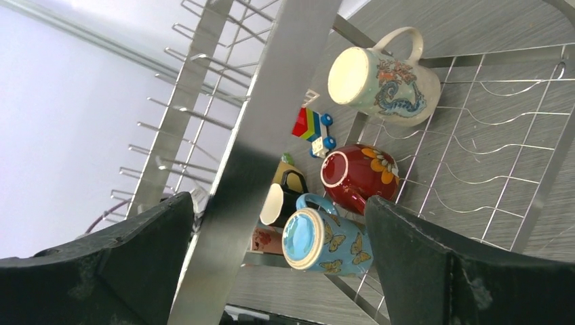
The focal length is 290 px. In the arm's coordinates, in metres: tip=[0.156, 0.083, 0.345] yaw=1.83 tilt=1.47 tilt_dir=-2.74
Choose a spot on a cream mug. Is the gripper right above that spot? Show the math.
Cream mug: pixel (378, 84)
Where the gripper would land: (523, 271)
Offset right in the picture ≈ -0.027 m
Offset up in the picture ≈ 0.207 m
Picture right, in the arm's axes = (cos(yaw), sin(yaw)) = (cos(1.83), sin(1.83)) = (-0.256, 0.967)
Picture up, in the arm's axes = (-sin(yaw), cos(yaw)) = (-0.967, -0.256)
Move = offset right × picture right + offset up × picture up = -0.027 × (-0.256, 0.967) + 0.207 × (-0.967, -0.256) = (-0.193, -0.079) m
Goal = tip + move = (0.156, 0.083) + (-0.193, -0.079) = (-0.037, 0.004) m
Length of the move = √((-0.193)² + (-0.079)²) = 0.209 m
Lined up (within 0.02 m)? 0.209 ≥ 0.02, so no
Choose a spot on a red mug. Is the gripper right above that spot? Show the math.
Red mug: pixel (360, 172)
Where the gripper would land: (523, 271)
Offset right in the picture ≈ -0.112 m
Offset up in the picture ≈ 0.137 m
Picture right, in the arm's axes = (cos(yaw), sin(yaw)) = (cos(1.83), sin(1.83)) = (-0.256, 0.967)
Picture up, in the arm's axes = (-sin(yaw), cos(yaw)) = (-0.967, -0.256)
Move = offset right × picture right + offset up × picture up = -0.112 × (-0.256, 0.967) + 0.137 × (-0.967, -0.256) = (-0.104, -0.143) m
Goal = tip + move = (0.156, 0.083) + (-0.104, -0.143) = (0.052, -0.060) m
Length of the move = √((-0.104)² + (-0.143)²) = 0.177 m
Lined up (within 0.02 m)? 0.177 ≥ 0.02, so no
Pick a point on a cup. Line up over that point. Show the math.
Cup: pixel (278, 209)
Where the gripper would land: (523, 271)
Offset right in the picture ≈ -0.313 m
Offset up in the picture ≈ 0.146 m
Picture right, in the arm's axes = (cos(yaw), sin(yaw)) = (cos(1.83), sin(1.83)) = (-0.256, 0.967)
Picture up, in the arm's axes = (-sin(yaw), cos(yaw)) = (-0.967, -0.256)
Move = offset right × picture right + offset up × picture up = -0.313 × (-0.256, 0.967) + 0.146 × (-0.967, -0.256) = (-0.061, -0.340) m
Goal = tip + move = (0.156, 0.083) + (-0.061, -0.340) = (0.095, -0.257) m
Length of the move = √((-0.061)² + (-0.340)²) = 0.345 m
Lined up before moving (within 0.02 m)? 0.345 ≥ 0.02, so no
